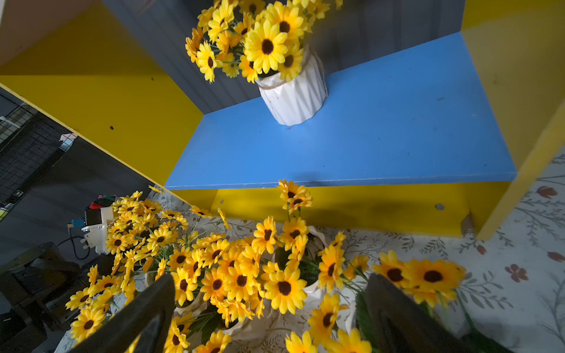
Question: How far ahead along the tool axis is the white pot at (293, 99) from the TCP?
A) 18.6 inches B) 12.8 inches C) 8.9 inches
Answer: C

Question: What lateral and vertical jog brings the TCP onto the line toward the white pot at (293, 99)?
A) 0.9 inches to the left and 2.0 inches up B) 0.9 inches to the right and 2.0 inches down C) 0.9 inches to the left and 2.0 inches down D) 0.9 inches to the right and 2.0 inches up
Answer: D

